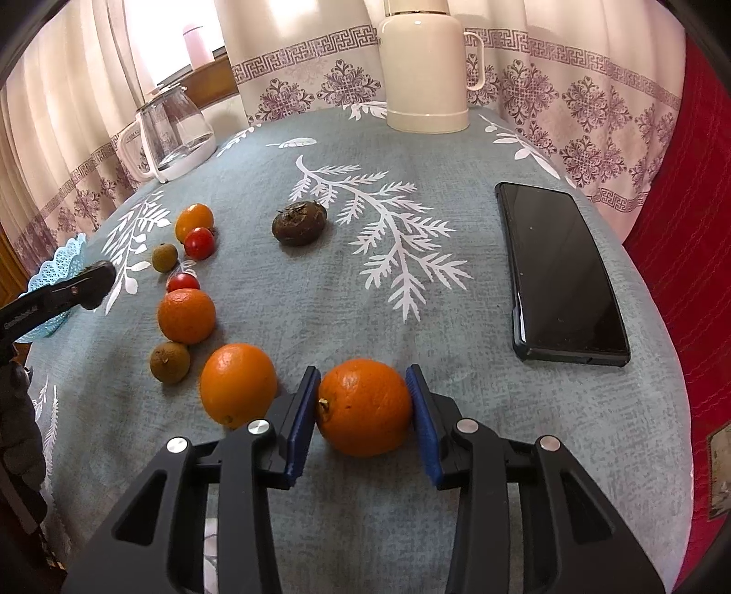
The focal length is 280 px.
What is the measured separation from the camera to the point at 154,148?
1.275 feet

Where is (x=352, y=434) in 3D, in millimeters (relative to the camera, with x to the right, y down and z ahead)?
(-4, 46, 89)

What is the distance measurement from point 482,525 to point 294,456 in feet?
0.171

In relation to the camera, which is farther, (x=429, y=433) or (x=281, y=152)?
(x=281, y=152)

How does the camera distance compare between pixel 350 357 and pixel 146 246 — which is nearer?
pixel 350 357

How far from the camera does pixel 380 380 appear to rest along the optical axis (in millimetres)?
97

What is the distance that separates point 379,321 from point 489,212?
0.131 m

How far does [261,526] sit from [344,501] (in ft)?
0.209

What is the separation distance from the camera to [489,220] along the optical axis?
19.1 centimetres

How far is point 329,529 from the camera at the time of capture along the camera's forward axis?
85mm

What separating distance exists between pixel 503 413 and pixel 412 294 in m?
0.081

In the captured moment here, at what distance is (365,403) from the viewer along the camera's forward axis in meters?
0.091

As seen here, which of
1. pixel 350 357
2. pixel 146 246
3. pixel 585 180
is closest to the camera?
pixel 350 357

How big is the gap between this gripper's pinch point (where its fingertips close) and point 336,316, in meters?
0.043

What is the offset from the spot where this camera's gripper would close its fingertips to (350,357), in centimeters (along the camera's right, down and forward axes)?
(-0.7, -0.8, 1.0)

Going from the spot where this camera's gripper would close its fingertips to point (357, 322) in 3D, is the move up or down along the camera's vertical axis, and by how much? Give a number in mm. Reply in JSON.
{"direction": "up", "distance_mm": 25}

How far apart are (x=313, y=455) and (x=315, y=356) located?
0.052 meters

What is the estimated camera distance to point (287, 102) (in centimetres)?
51.6

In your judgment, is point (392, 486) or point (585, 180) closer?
point (392, 486)

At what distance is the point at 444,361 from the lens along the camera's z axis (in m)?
0.129

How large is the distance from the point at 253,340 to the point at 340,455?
0.085m

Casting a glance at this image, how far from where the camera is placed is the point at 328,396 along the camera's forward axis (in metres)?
0.096

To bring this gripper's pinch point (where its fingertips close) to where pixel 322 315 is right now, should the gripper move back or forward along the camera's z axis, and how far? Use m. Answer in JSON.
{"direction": "forward", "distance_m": 0.030}

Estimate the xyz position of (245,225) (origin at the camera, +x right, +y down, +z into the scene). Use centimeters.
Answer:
(-10.9, -7.0, 23.8)

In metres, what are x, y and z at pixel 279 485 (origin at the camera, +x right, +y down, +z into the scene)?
(-0.023, 0.050, 0.062)

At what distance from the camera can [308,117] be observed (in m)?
0.456

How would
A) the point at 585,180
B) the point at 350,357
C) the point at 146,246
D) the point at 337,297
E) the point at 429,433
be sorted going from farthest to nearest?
the point at 585,180
the point at 146,246
the point at 337,297
the point at 350,357
the point at 429,433
